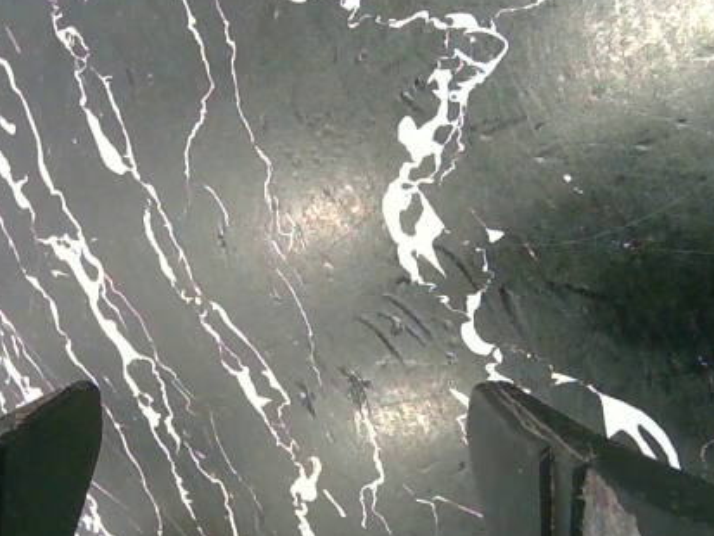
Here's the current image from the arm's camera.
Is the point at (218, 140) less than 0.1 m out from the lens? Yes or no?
no
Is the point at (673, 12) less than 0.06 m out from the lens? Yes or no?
no
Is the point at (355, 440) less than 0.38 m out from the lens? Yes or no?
yes
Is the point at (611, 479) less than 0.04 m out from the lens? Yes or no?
no
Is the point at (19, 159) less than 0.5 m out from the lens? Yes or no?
yes
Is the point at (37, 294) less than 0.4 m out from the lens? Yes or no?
yes
